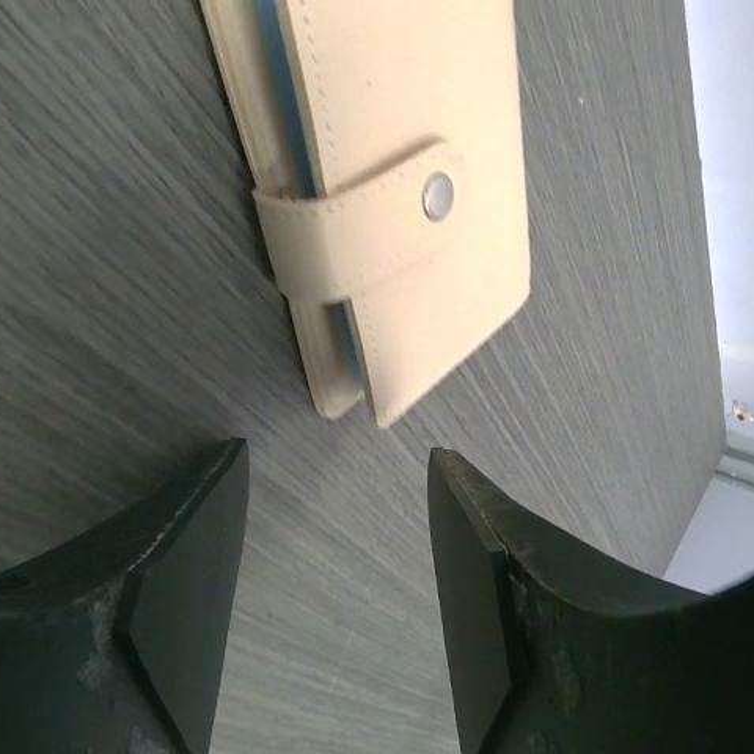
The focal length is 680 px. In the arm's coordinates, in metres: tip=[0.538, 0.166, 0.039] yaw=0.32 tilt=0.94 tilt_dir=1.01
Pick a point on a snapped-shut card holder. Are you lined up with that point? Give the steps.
Snapped-shut card holder: pixel (371, 82)
Going straight down, the gripper lands at: (270, 430)
Error right in the image ≈ 0.008 m
Error up in the image ≈ 0.075 m
Image right, in the arm's axes = (cos(yaw), sin(yaw)) = (cos(0.32), sin(0.32)) = (0.949, 0.315)
Image up, in the arm's axes = (-sin(yaw), cos(yaw)) = (-0.315, 0.949)
Move = error right × image right + error up × image up = 0.008 × (0.949, 0.315) + 0.075 × (-0.315, 0.949) = (-0.016, 0.074) m
New position = tip + move = (0.538, 0.166) + (-0.016, 0.074) = (0.522, 0.240) m
Distance to move = √((-0.016)² + 0.074²) = 0.076 m
Lined up (within 0.02 m)? 0.076 ≥ 0.02, so no
